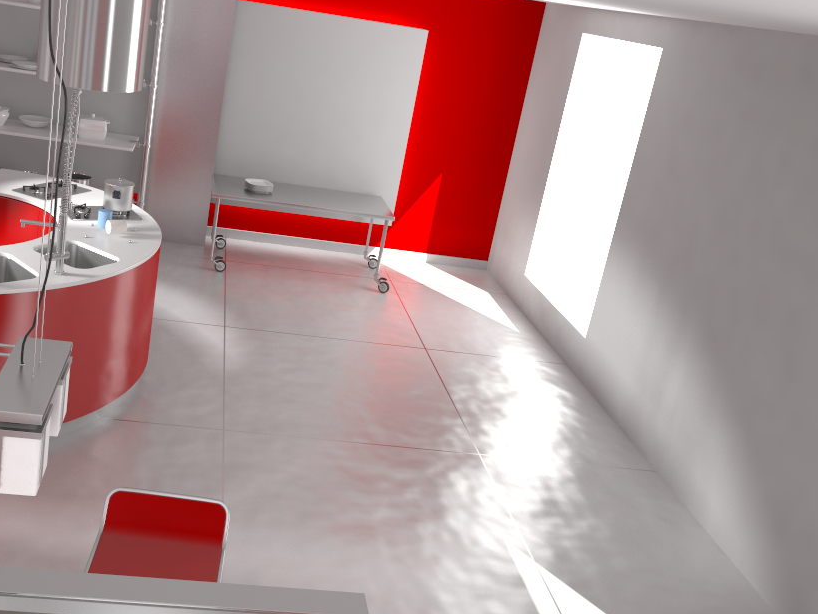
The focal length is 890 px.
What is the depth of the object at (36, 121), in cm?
749.8
